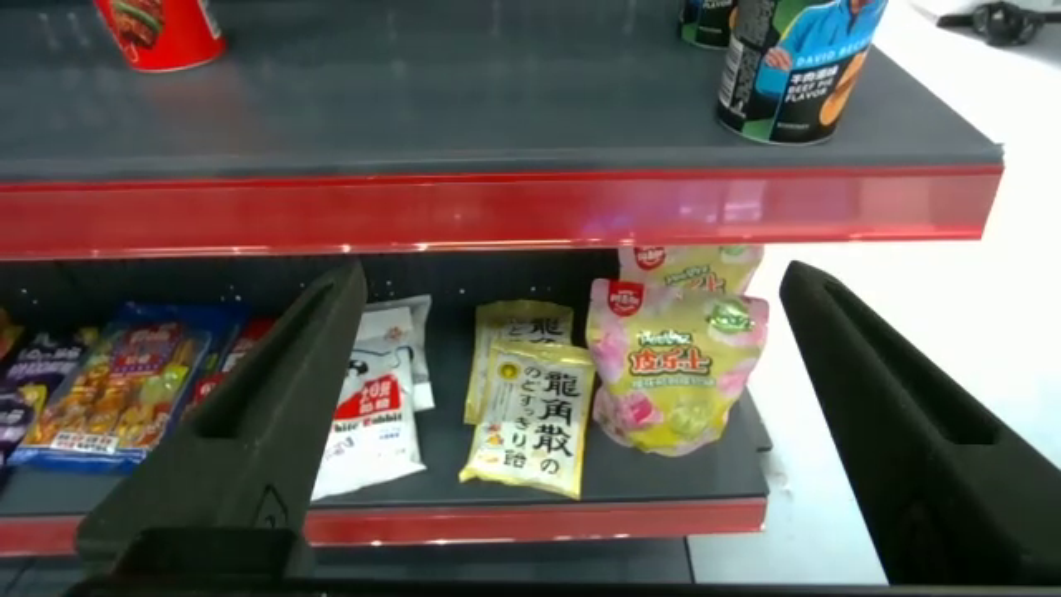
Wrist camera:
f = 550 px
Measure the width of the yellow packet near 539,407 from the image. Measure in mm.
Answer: About 116 mm.
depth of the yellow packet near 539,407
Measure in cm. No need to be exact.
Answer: About 63 cm.
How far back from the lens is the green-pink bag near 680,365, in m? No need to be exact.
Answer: About 0.54 m.
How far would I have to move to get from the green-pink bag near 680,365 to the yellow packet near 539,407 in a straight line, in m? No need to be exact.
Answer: About 0.17 m.
